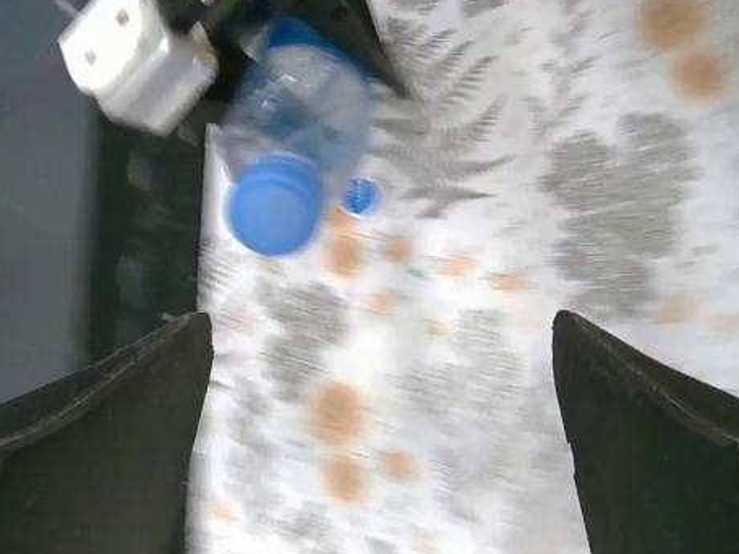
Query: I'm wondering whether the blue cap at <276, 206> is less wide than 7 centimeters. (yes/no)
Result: Yes
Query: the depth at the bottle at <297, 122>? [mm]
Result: I'd say 290 millimeters.
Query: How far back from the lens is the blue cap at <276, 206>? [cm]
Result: Somewhere near 21.5 centimeters.
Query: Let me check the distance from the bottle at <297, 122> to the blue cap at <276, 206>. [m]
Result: Around 0.087 meters, point to point.
